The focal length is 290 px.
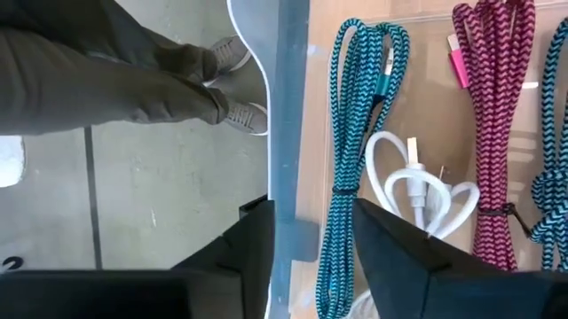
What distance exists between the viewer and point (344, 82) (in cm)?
14.6

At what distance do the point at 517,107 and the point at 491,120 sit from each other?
0.86 inches

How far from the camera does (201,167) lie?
4.188ft

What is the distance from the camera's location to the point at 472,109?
136mm

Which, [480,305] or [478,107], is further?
[478,107]

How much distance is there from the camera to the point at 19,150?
1654mm

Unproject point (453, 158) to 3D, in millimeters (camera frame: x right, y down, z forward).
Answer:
(84, -2, 142)

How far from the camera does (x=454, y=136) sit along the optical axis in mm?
141

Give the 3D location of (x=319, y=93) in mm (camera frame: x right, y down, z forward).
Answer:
(21, -40, 169)

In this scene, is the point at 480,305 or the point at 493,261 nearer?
the point at 480,305

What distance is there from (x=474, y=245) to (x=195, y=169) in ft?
4.137

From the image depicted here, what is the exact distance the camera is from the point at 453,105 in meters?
0.139

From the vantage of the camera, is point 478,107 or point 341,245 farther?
point 341,245

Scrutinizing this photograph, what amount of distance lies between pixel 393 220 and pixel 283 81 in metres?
0.119

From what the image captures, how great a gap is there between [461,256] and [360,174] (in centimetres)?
8.7

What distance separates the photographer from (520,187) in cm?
12.9

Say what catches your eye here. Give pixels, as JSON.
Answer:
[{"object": "teal braided USB cable", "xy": [355, 133]}]

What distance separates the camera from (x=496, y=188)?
12.1 centimetres
